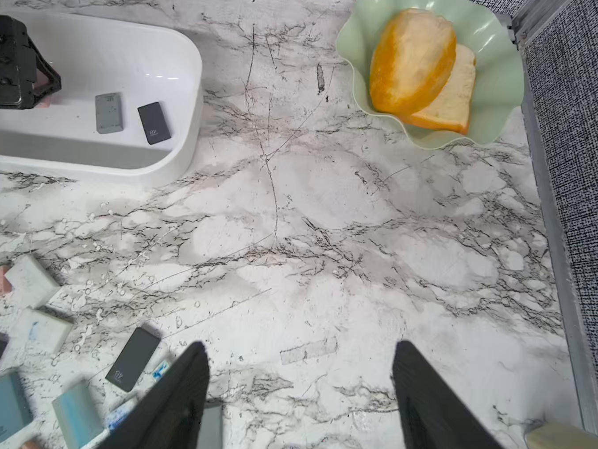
Q: With the camera held level facing north, which way from centre lies the blue eraser near (3, 397), west or east?
[A] west [B] east
A: A
Q: From the middle of the image, which direction, right or left, should a sideways sweep go so that it reaches the border having never met the green dish near (499, 85)?
[A] right [B] left
A: B
